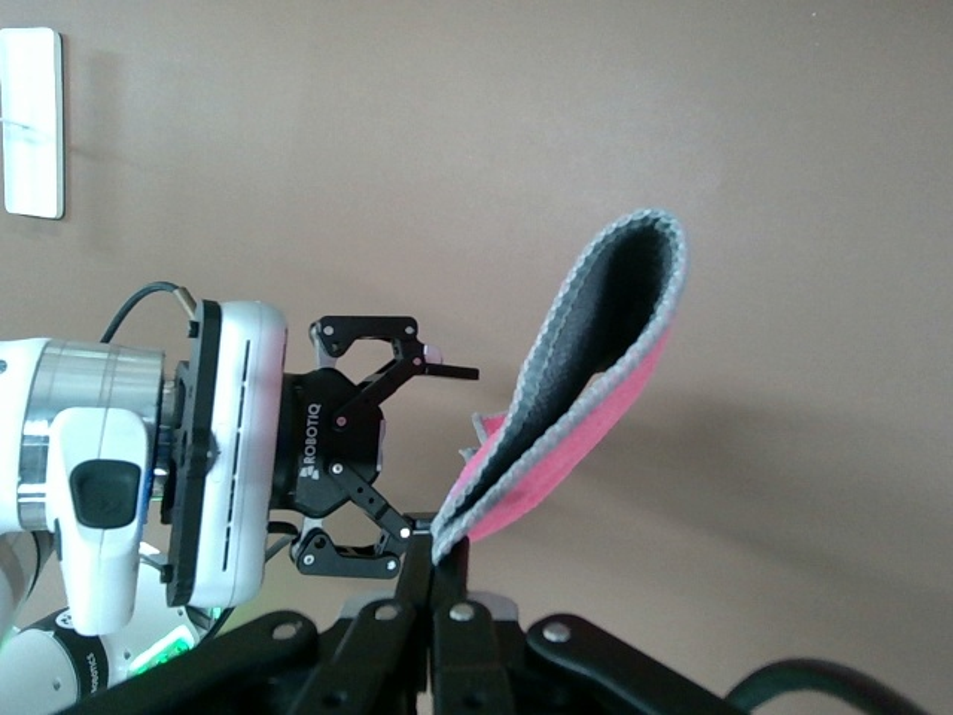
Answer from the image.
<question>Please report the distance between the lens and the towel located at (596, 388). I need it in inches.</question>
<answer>6.0 inches.</answer>
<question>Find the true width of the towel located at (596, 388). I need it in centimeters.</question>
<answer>3.0 centimeters.</answer>
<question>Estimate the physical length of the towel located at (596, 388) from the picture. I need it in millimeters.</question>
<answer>95 millimeters.</answer>
